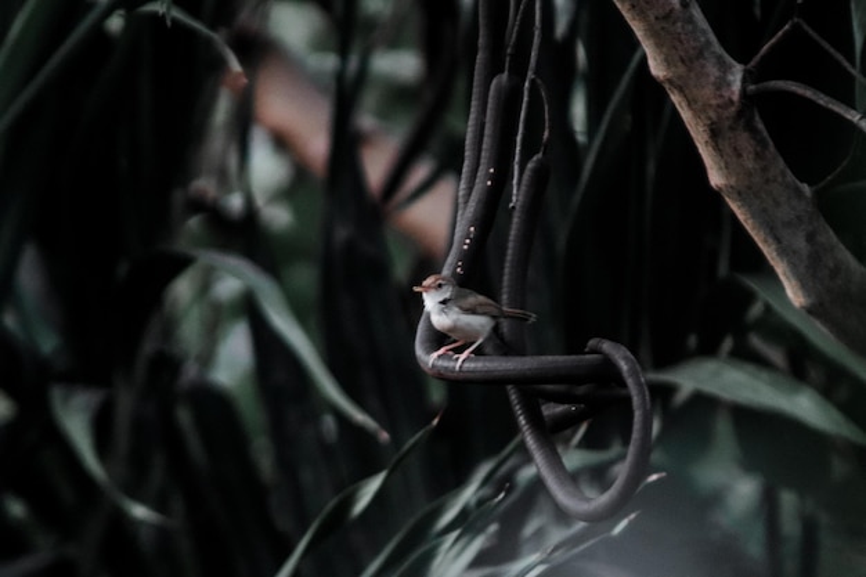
What's the physical length of the small bird at (462, 313)?
[a] 0.56 metres
[b] 0.32 metres
[c] 0.10 metres
[d] 0.18 metres
[c]
distance camera the small bird at (462, 313)
[a] 1.33 metres
[b] 1.87 metres
[c] 2.61 metres
[b]
